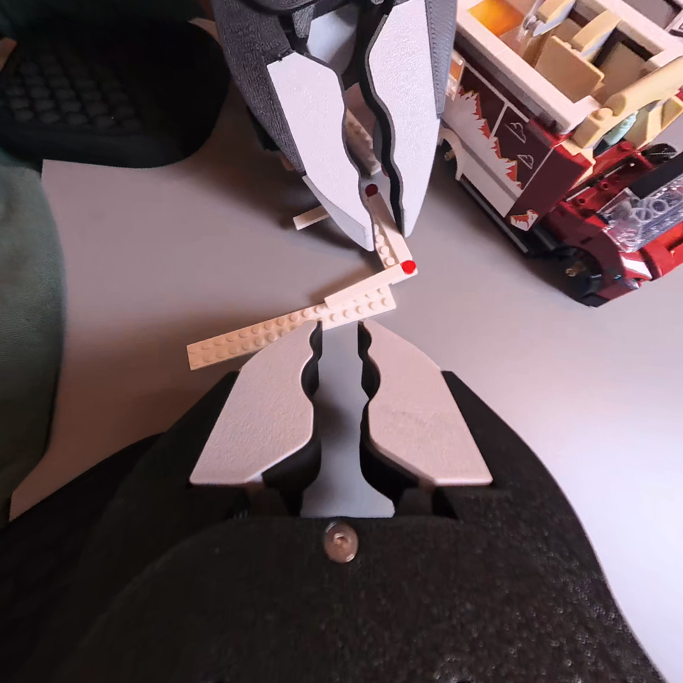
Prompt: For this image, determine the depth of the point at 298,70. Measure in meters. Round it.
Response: 0.12 m

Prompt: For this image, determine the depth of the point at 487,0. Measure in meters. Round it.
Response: 0.16 m

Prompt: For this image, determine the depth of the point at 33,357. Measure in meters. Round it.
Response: 0.17 m

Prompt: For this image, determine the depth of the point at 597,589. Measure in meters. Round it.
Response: 0.05 m

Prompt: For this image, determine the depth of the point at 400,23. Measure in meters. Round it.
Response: 0.11 m

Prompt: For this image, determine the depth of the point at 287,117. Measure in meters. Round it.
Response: 0.12 m

